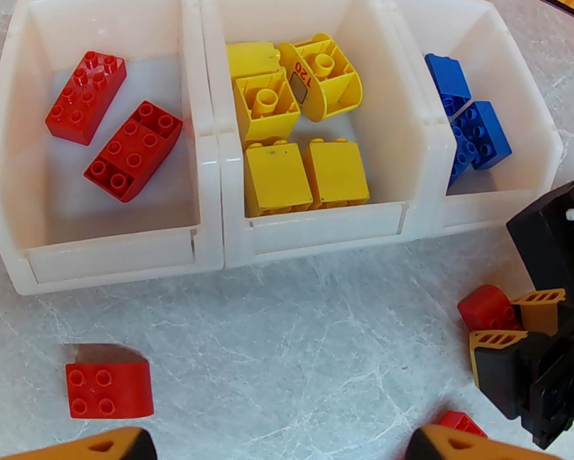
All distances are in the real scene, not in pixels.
What is the distance between the point at x=54, y=158 and the point at x=146, y=234, measured point to point? Around 10.7 centimeters
How far is the point at x=264, y=161 located from the point at x=92, y=168? Around 10.3 centimeters
What distance is the point at x=487, y=258 from the camera at? Around 29.8 centimeters
How much distance separates the camera from the point at x=63, y=6? Around 20.8 centimeters
what is distance between the point at x=565, y=4 and the point at x=63, y=6 Around 72.1 centimeters
Which is nearer in depth, the point at x=565, y=4 or the point at x=264, y=161? The point at x=264, y=161
How much extra depth does the point at x=54, y=158 have over the point at x=146, y=234? Around 4.3 centimeters
